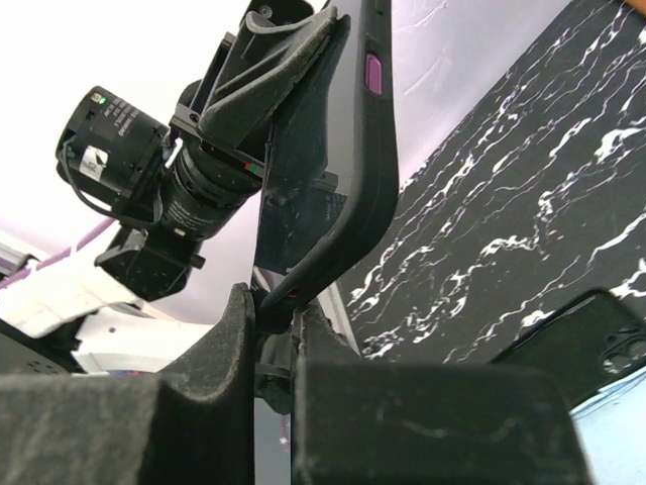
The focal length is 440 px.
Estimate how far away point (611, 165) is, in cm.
41.1
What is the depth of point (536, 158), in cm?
49.6
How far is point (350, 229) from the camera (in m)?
0.094
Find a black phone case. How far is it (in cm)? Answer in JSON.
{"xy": [594, 343], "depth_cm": 33.7}
